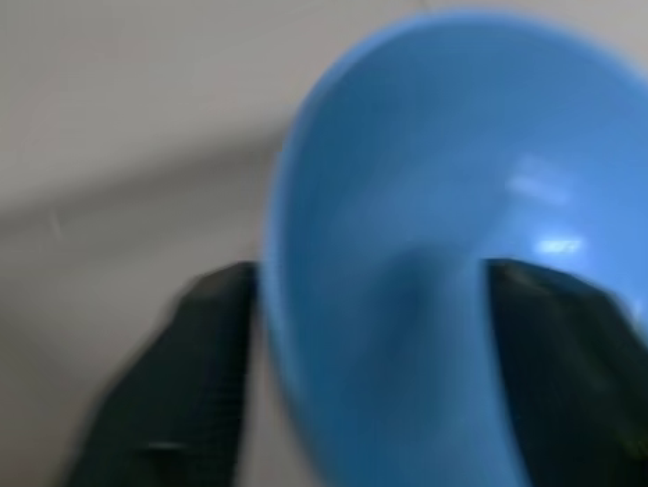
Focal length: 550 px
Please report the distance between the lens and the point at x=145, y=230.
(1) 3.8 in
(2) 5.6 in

(2)

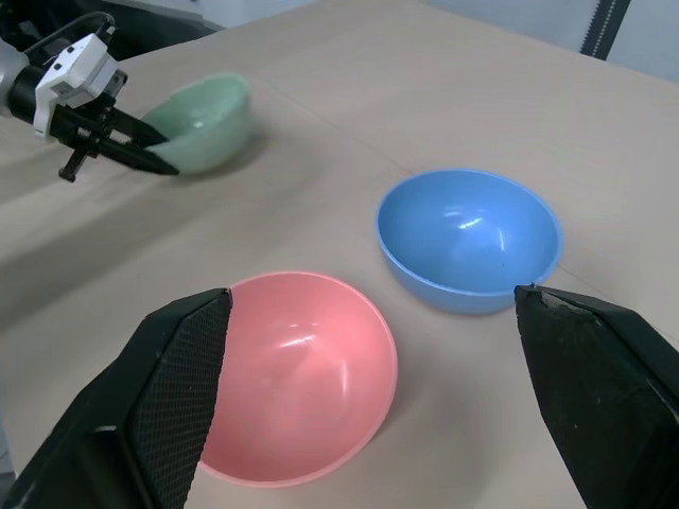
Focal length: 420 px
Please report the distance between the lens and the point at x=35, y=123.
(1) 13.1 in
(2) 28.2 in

(1)

